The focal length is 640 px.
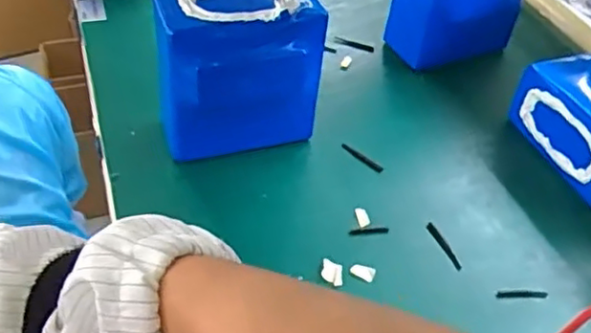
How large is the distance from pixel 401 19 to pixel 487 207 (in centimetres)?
25.3

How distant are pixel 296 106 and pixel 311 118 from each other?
0.074 feet

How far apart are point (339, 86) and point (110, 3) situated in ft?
1.07

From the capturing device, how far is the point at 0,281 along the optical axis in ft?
0.91

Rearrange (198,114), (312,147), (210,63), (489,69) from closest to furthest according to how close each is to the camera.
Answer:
(210,63), (198,114), (312,147), (489,69)

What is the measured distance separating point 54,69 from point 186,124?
1.51m

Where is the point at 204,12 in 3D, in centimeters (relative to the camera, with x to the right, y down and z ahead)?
(-7.9, -13.2, 54.1)

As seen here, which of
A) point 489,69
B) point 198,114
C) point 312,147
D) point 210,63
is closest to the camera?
point 210,63

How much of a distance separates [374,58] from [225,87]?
0.871ft

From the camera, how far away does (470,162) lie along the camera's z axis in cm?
65.4

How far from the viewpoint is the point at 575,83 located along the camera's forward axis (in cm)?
65.4

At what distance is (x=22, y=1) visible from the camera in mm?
1941

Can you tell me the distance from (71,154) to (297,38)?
728 mm

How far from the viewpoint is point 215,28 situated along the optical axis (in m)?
0.53

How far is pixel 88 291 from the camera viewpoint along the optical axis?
227mm

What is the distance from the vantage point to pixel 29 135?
105.1 cm

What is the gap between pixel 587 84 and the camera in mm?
662

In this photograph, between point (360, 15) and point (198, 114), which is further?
point (360, 15)

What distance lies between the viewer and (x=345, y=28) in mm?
822

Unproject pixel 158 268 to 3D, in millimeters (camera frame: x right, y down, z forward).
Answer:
(-48, 35, 225)

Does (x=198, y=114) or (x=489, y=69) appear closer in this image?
(x=198, y=114)

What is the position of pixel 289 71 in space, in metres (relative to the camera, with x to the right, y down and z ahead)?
(-0.006, -0.086, 0.571)

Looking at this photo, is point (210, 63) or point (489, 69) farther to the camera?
point (489, 69)
